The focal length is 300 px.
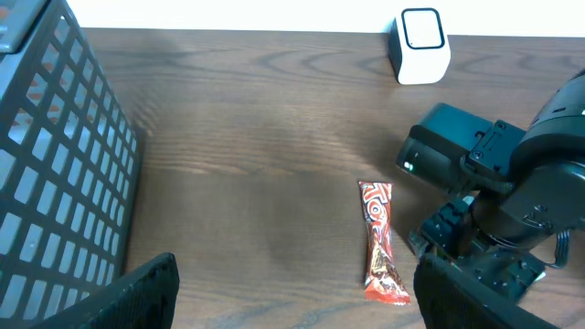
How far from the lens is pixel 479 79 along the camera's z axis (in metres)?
0.57

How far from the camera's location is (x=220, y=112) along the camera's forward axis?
51.8cm

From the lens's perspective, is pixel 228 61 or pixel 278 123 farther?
pixel 228 61

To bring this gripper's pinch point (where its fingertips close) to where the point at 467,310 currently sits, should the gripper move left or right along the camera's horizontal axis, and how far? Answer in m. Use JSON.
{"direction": "right", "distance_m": 0.041}

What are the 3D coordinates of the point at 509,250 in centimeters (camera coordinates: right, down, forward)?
(17.5, 7.0, 24.0)

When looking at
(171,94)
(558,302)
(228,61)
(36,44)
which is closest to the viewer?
(36,44)

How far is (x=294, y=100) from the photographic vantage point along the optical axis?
53.5 centimetres

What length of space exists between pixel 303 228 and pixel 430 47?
38.4 centimetres

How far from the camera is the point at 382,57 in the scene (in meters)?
0.60

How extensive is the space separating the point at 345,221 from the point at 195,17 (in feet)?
1.69

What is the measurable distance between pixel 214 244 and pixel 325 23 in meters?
0.49

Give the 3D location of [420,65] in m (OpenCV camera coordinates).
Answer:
(0.223, -0.178, 0.526)

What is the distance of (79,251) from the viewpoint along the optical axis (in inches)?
11.24

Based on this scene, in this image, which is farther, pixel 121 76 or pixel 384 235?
pixel 121 76

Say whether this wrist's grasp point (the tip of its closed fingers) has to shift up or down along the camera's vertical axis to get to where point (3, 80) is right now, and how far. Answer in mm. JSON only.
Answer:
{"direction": "up", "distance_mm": 91}

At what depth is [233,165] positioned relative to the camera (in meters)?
0.47

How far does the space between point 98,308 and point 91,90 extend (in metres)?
0.33

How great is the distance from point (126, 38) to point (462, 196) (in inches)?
26.68

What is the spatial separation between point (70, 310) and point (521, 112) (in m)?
0.67

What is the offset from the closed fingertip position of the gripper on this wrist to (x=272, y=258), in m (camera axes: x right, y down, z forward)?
(-0.029, 0.091, 0.303)

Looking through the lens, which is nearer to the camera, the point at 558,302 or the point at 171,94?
the point at 558,302

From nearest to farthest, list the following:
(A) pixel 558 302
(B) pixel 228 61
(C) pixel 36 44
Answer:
1. (C) pixel 36 44
2. (A) pixel 558 302
3. (B) pixel 228 61

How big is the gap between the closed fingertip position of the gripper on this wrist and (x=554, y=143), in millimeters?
168

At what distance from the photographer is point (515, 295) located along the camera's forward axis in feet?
0.88

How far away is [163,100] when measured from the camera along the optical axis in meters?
0.53

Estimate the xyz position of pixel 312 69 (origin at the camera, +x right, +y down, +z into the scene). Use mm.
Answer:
(33, -184, 574)

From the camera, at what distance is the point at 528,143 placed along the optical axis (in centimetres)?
17.6
